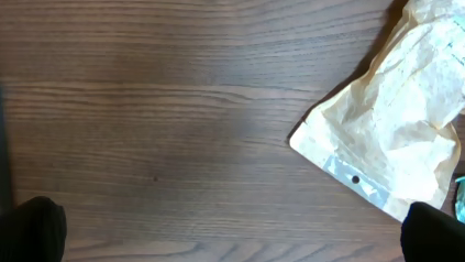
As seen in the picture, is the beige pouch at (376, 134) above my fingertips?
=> yes
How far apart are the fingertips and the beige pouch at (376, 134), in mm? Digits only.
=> 273
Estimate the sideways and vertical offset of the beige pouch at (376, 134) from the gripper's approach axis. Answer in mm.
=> 136 right, 110 down
